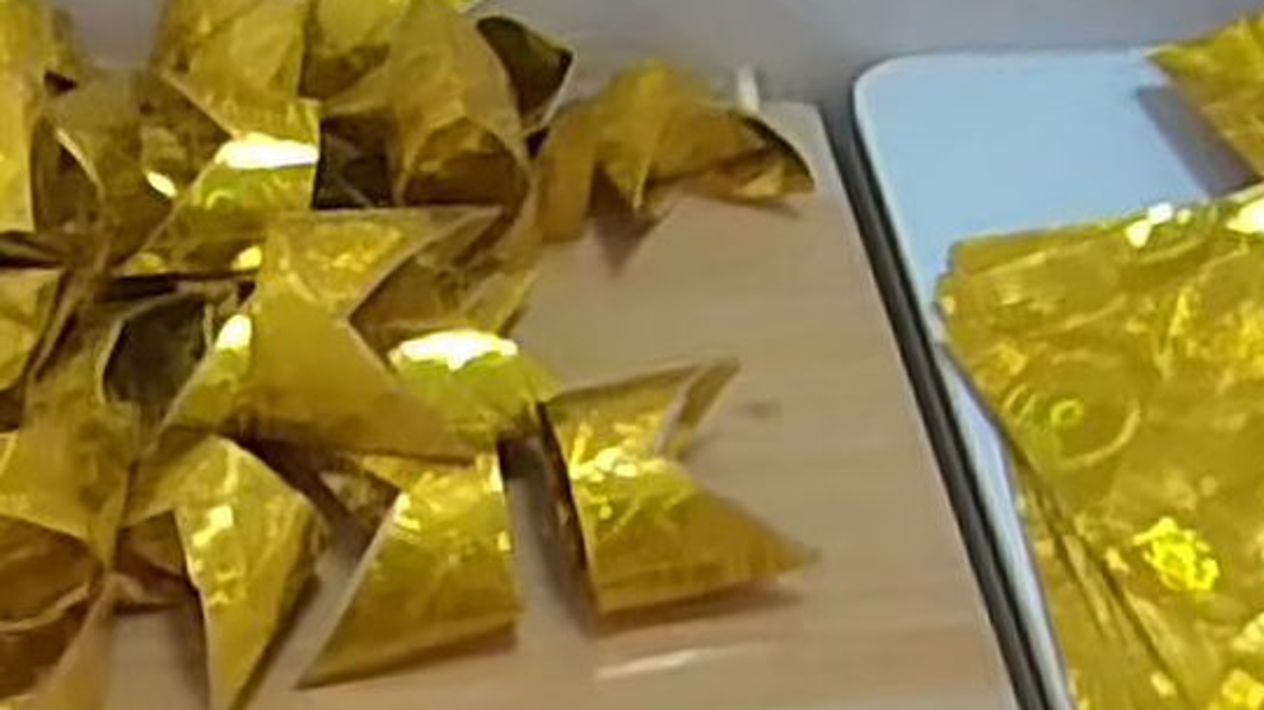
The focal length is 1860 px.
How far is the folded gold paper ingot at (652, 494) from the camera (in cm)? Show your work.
Edge pixels: (643, 374), (704, 603)
Real size ~ 5.0 cm
Size in pixels = sqrt((704 - 643)**2 + (603 - 374)**2) = 237 px
Distance from the camera = focal length * real size / size in pixels = 1860 * 5.0 / 237 = 39.2 cm
